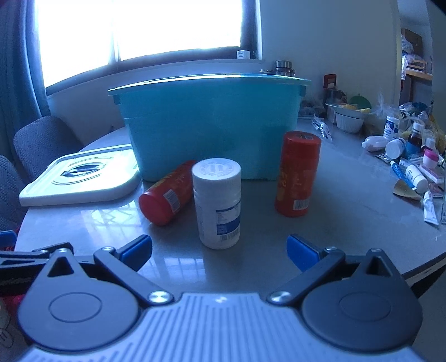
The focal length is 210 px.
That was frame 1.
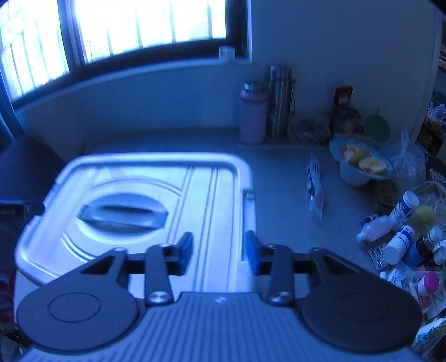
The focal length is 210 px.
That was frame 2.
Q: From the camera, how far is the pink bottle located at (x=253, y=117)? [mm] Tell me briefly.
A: Close to 569 millimeters.
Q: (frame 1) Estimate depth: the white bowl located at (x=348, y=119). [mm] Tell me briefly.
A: 580 millimeters.
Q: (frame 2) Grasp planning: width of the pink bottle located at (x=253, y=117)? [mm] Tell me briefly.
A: That'd be about 81 millimeters.
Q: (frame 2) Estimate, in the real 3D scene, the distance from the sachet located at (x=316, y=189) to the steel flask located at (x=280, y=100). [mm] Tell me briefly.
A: Around 298 millimeters.
